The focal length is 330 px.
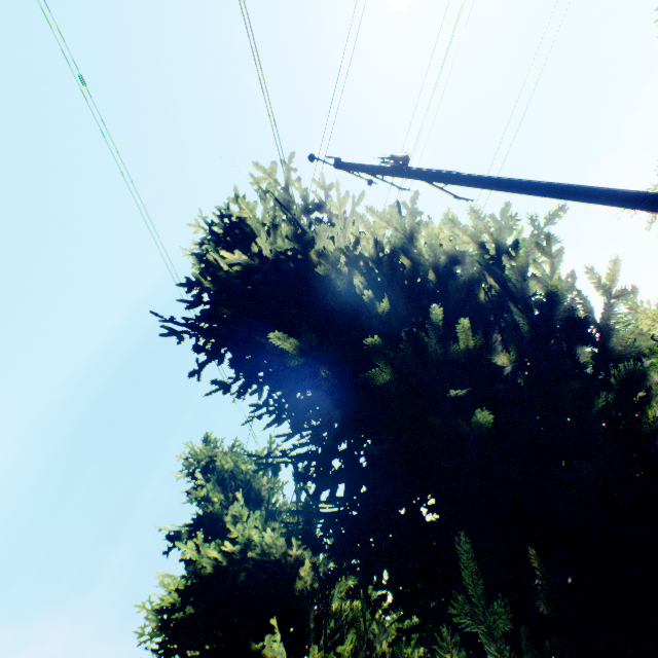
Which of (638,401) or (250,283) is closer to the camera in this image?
(638,401)

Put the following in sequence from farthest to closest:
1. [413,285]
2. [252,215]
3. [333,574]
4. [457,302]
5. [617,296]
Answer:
[252,215]
[413,285]
[457,302]
[617,296]
[333,574]

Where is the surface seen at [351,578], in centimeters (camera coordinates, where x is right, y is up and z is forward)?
(41, -458, 604)

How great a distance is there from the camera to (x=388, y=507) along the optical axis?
2412mm

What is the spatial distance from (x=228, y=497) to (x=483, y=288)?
21.9ft

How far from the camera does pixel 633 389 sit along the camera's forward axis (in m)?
1.70

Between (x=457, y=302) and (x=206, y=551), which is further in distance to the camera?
(x=206, y=551)

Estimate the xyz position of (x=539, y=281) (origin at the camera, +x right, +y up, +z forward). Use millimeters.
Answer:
(1727, 393, 2703)

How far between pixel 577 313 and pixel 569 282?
355 mm

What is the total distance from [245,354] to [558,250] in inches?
142

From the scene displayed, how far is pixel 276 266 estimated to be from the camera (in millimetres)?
4207

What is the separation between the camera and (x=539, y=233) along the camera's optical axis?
278 centimetres

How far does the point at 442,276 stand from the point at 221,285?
2.77 metres

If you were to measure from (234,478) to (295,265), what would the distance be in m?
5.47

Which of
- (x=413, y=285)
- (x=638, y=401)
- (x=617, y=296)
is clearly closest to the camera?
(x=638, y=401)

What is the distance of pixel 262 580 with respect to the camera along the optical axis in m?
6.01

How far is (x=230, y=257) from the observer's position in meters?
4.08

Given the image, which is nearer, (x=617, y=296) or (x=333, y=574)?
(x=333, y=574)

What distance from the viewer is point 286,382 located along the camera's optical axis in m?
2.86

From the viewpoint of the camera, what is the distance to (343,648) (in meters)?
4.93

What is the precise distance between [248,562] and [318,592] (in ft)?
13.9

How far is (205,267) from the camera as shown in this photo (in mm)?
4207

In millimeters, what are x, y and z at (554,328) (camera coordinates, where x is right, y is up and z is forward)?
(1835, 4, 2676)
